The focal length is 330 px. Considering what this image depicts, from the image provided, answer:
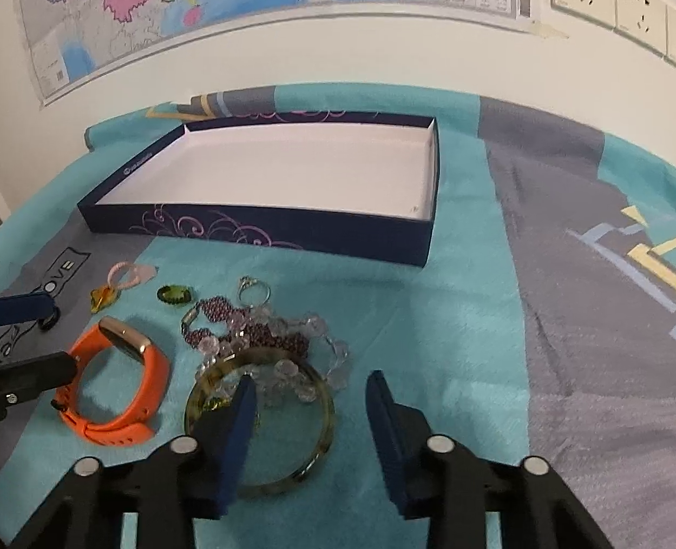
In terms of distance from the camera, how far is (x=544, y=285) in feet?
0.556

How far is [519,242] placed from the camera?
0.198m

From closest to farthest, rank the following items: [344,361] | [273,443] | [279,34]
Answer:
[273,443] → [344,361] → [279,34]

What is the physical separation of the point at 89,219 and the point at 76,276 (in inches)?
2.49

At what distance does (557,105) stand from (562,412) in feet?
1.202

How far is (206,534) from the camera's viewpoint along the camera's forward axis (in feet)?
0.291

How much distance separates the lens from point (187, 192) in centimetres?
27.3

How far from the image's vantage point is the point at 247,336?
0.155 meters

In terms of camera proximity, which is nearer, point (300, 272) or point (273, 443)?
point (273, 443)

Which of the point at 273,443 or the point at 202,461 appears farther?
the point at 273,443

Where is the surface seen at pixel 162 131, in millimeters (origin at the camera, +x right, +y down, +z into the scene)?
(-281, -244, 455)

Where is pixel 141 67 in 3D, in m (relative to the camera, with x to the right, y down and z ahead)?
(-0.311, -0.355, 0.399)

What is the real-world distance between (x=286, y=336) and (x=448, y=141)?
26.8cm

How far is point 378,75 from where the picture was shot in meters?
0.353

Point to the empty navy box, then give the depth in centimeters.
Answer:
(431, 207), 17.8 centimeters

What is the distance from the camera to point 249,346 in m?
0.147

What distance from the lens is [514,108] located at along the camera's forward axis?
1.038 feet

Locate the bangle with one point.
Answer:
(316, 445)

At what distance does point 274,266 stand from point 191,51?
1.351 feet
